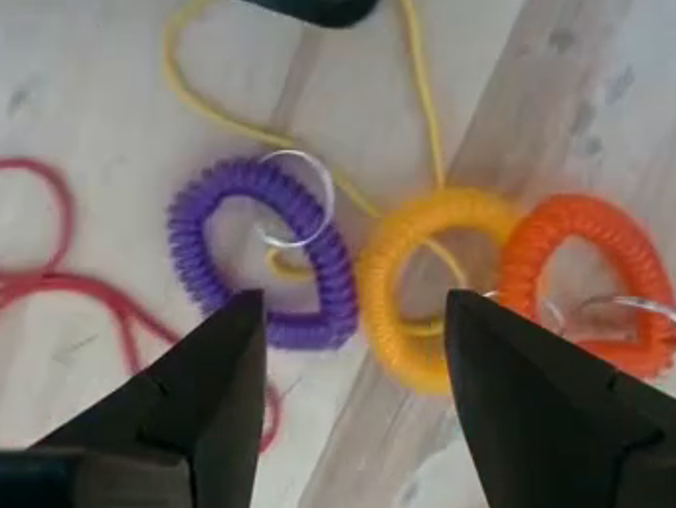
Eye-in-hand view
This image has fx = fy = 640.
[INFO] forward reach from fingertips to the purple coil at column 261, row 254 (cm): 6.3
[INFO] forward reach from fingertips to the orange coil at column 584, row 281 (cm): 5.0
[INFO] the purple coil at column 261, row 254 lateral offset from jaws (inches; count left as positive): 0.7
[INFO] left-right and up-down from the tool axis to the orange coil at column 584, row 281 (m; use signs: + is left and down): (-0.064, 0.020)
